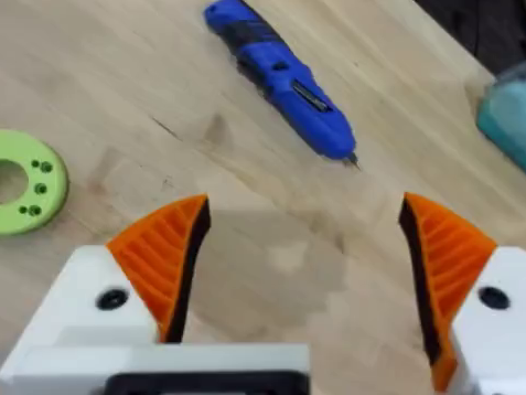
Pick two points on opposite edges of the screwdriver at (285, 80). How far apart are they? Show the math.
Actual size: about 5.4 cm
Endpoints: (266, 98), (305, 64)
Apparent size = sqrt((305 - 266)^2 + (98 - 64)^2) = 52 px
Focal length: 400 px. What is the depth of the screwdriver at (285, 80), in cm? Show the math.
Distance = focal length * actual size / apparent size = 400 * 5.4 / 52 = 41.5 cm
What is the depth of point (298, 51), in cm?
45.7
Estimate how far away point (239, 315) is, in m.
0.416
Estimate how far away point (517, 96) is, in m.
0.470
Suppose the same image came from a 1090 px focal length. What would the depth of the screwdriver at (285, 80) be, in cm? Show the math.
Distance = focal length * actual size / apparent size = 1090 * 5.4 / 52 = 113.2 cm
